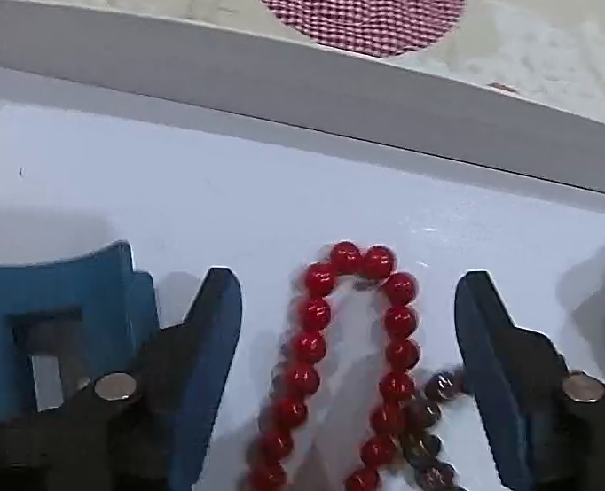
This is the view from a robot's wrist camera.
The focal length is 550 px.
In this photo, of the spot at <460, 175> and the spot at <207, 424>, the more distant one is the spot at <460, 175>.
The camera is separated from the spot at <476, 151> by 167mm.
Measured from the camera, the spot at <51, 108> is 156mm away.
The segment joining the spot at <51, 108> and the spot at <476, 151> has a length of 137mm.
Seen from the camera, the spot at <498, 286> lies at a depth of 163mm.
The distance of the spot at <207, 424> from the spot at <465, 310> is about 59mm.
From the viewpoint, the spot at <404, 197> is farther than the spot at <465, 310> by approximately 52mm.
The direct distance between the spot at <460, 175> and the spot at <498, 286> works out to 38mm.
